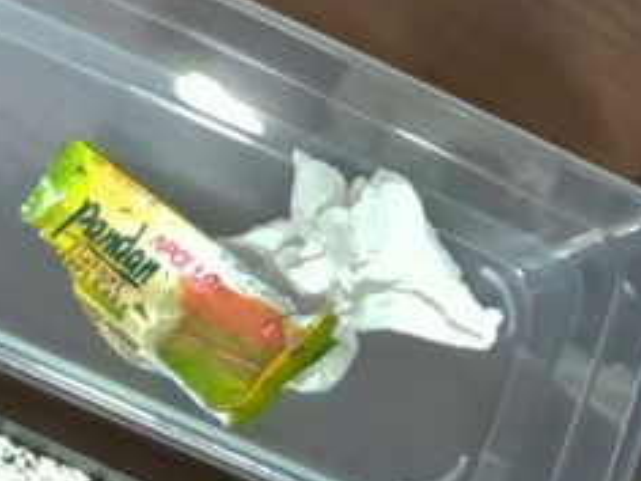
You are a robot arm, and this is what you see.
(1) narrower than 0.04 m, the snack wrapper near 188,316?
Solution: No.
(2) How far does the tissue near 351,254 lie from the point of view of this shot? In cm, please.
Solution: 33.9 cm.
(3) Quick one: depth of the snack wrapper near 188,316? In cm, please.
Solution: 33.5 cm.
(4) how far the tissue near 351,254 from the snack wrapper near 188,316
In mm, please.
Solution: 66 mm.
